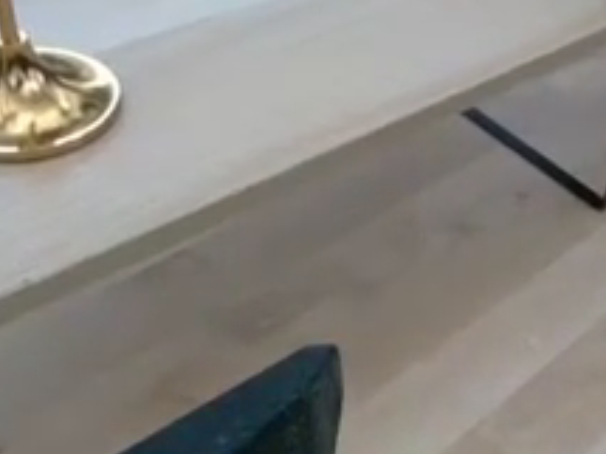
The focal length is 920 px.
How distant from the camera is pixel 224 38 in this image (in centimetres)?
42.0

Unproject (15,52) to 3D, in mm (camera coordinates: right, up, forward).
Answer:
(-100, 63, 360)

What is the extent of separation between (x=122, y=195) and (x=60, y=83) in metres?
0.059

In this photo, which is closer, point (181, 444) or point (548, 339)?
point (181, 444)

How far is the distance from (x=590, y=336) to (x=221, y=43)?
9.68 inches

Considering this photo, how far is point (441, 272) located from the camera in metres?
0.521

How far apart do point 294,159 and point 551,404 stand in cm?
19.6

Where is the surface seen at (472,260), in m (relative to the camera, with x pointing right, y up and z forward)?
(0.099, -0.020, 0.528)

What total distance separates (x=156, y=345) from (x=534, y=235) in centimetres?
22.3

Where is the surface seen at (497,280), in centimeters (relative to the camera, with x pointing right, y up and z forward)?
(11.2, -3.1, 51.6)

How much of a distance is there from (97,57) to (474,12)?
0.173 meters

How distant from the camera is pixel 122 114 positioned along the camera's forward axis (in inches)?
14.85

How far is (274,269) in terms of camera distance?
1.722 feet

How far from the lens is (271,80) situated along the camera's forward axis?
0.397 m

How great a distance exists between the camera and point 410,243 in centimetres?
53.9

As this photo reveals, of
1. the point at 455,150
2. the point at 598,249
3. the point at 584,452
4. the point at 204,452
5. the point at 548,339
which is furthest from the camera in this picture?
the point at 455,150

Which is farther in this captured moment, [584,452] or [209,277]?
[209,277]

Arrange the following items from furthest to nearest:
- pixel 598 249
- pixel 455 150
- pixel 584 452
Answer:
pixel 455 150 > pixel 598 249 > pixel 584 452

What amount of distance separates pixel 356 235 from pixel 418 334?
82 millimetres

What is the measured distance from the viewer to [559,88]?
656mm

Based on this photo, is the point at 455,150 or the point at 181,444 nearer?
the point at 181,444

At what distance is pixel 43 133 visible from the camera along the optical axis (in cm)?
35.7

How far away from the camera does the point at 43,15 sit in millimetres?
428
